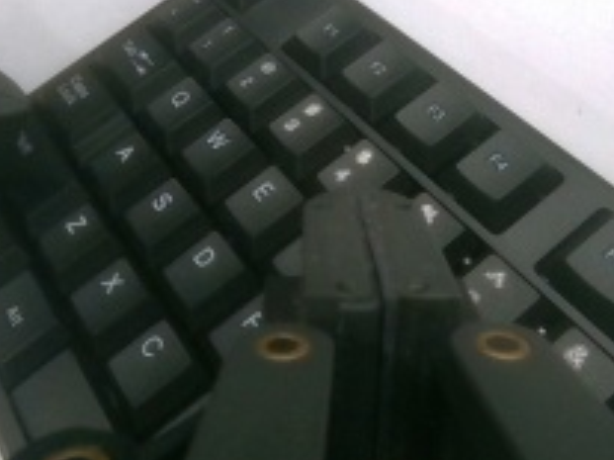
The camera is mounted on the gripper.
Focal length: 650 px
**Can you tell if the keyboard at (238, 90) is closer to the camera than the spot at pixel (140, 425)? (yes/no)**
no

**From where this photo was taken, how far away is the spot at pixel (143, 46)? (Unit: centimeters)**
~17.3 cm

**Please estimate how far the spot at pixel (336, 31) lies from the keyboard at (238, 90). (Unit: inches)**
~1.1 in

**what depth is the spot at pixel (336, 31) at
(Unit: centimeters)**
~15.9 cm

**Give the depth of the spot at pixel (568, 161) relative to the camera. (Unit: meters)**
~0.132 m

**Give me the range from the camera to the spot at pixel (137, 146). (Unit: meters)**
~0.155 m

